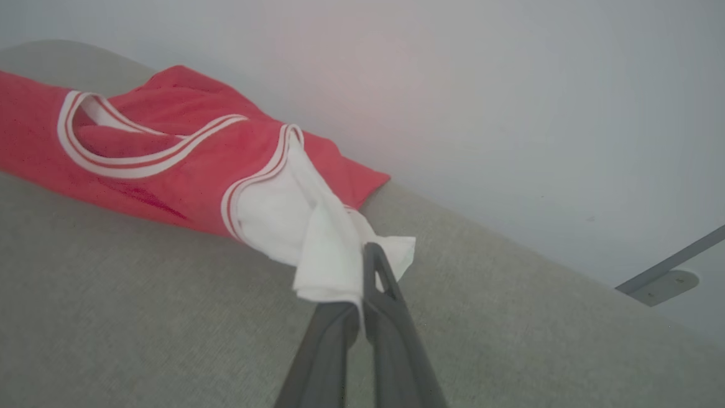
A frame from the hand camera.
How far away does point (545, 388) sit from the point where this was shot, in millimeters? 231 millimeters
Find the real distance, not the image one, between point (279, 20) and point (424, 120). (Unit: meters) 0.226 meters
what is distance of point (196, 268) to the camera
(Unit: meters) 0.241 meters
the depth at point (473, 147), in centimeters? 40.4 centimeters
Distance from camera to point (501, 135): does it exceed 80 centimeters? No
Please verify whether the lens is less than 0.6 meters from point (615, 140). Yes
